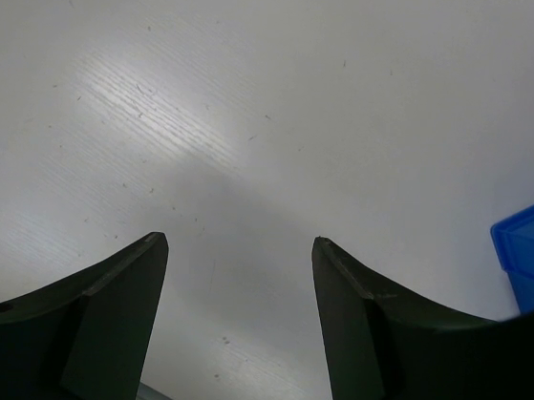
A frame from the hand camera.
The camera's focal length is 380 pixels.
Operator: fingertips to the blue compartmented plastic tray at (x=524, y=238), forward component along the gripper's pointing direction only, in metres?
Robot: 0.13 m.
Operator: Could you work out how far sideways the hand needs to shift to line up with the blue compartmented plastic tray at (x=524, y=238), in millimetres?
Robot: Right by 281 mm.
